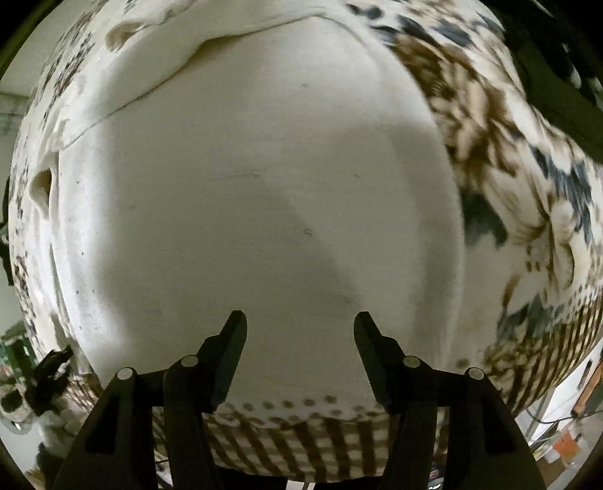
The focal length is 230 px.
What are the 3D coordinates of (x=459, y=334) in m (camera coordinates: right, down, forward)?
(0.094, 0.048, 0.108)

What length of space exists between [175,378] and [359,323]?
7.8 centimetres

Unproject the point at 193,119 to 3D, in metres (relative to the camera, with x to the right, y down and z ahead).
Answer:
(-0.066, -0.084, 0.118)

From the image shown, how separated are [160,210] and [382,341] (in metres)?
0.145

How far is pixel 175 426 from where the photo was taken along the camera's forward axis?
0.043 meters

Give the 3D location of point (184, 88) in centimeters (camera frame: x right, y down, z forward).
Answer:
(-7.9, -11.2, 11.5)

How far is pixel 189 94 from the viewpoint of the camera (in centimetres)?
11.6

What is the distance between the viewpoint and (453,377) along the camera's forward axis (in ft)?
0.207

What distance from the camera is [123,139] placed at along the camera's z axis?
0.128m

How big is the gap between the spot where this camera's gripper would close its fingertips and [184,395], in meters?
0.083

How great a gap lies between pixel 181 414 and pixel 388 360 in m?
0.070

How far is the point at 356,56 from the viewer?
0.316ft

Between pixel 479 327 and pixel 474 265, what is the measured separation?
3.9 centimetres

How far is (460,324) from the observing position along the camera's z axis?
0.107 m

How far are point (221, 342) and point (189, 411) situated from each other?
3.6cm

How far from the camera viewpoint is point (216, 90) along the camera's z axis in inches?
4.44

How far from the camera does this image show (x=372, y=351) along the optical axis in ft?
0.269

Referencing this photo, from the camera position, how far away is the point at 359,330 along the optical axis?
98 mm

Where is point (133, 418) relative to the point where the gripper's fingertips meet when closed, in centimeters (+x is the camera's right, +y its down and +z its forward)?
(-5.1, 1.4, -8.6)
